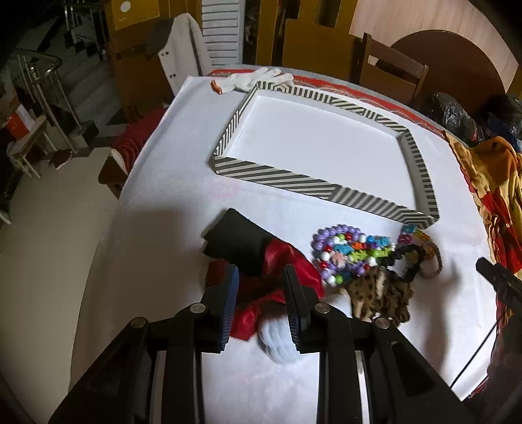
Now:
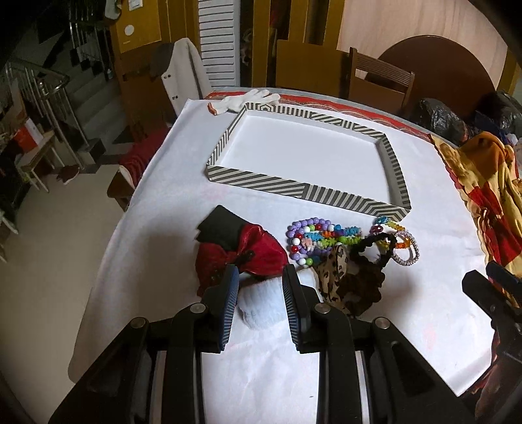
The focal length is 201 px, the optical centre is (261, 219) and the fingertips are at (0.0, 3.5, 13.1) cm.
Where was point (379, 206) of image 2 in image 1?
[409, 213]
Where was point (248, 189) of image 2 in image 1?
[264, 186]
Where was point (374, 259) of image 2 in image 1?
[402, 273]
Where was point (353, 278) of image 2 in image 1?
[384, 297]
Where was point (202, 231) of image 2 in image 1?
[210, 241]
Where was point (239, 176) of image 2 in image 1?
[255, 171]
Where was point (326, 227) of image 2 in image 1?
[356, 238]
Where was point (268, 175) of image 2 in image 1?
[290, 172]
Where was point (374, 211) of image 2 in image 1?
[402, 218]
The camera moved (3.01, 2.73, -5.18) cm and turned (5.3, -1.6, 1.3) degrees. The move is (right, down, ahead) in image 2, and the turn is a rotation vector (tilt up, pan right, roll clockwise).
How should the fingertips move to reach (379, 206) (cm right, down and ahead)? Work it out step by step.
In image 1: (409, 213)
Lens distortion: too large to triangulate
Depth: about 26.4 cm
Right of the camera: about 17.8 cm
Down from the camera: about -2.0 cm
Offset = (right, down, depth) - fingertips = (17.8, -2.0, 26.4) - (0.0, 3.5, 13.1) = (17.8, -5.5, 13.3) cm
If I closed now, would that point be between the fingertips? no
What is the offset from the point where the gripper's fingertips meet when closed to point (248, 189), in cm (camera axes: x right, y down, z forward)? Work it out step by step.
In image 1: (264, 186)
Lens distortion: small
Without the rotation = (264, 186) rotated by (-5.3, 1.6, -1.3) degrees = (269, 205)
Disparity in x = 269 - 248 = 21 px
Pixels from centre = 269 - 261 = 8 px
Depth = (focal length * move right - pixels from centre * move ahead) / disparity = (201 * 3.01 - 8 * (-5.18)) / 21 = (605.01 - (-41.44)) / 21 = 646.45 / 21 = 30.8 cm
Right of the camera = (x - centre x) * depth / focal length = (248 - 261) * 30.8 / 201 = -2.0 cm
Down from the camera = (y - centre y) * depth / focal length = (189 - 219) * 30.8 / 201 = -4.6 cm
Offset = (right, down, depth) - fingertips = (-2.0, -4.6, 30.8) - (0.0, 3.5, 13.1) = (-2.0, -8.1, 17.7) cm
If I closed now, would that point be between the fingertips? no
